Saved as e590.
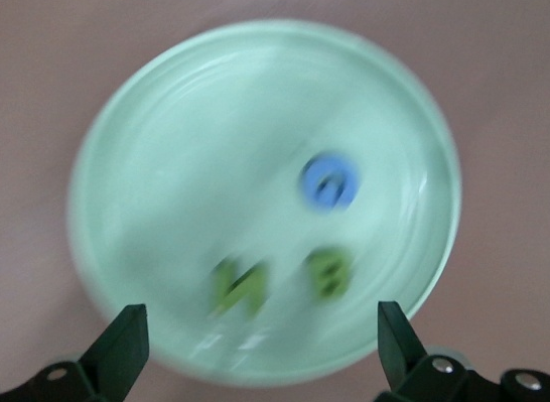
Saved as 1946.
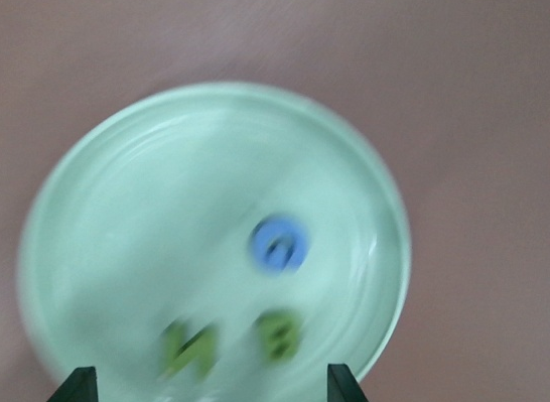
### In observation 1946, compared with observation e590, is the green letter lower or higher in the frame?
lower

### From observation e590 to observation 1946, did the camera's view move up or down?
up

